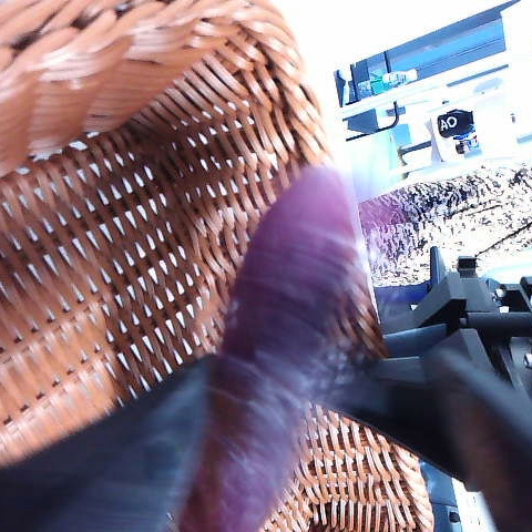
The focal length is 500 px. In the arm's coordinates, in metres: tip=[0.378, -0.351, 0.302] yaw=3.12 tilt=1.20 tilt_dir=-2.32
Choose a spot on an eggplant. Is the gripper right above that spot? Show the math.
Eggplant: at (283, 334)
Where the gripper would land: (26, 408)
Gap right in the image ≈ 0.000 m
Gap up in the image ≈ 0.012 m
Image right, in the arm's axes = (cos(yaw), sin(yaw)) = (cos(3.12), sin(3.12)) = (-1.000, 0.022)
Image up, in the arm's axes = (-sin(yaw), cos(yaw)) = (-0.022, -1.000)
Move = gap right · image right + gap up · image up = 0.000 · (-1.000, 0.022) + 0.012 · (-0.022, -1.000) = (0.000, -0.012) m
Goal = tip + move = (0.378, -0.351) + (0.000, -0.012) = (0.378, -0.363) m
Distance to move = √(0.000² + (-0.012)²) = 0.012 m
Lined up (within 0.02 m)? 0.012 < 0.02, so yes
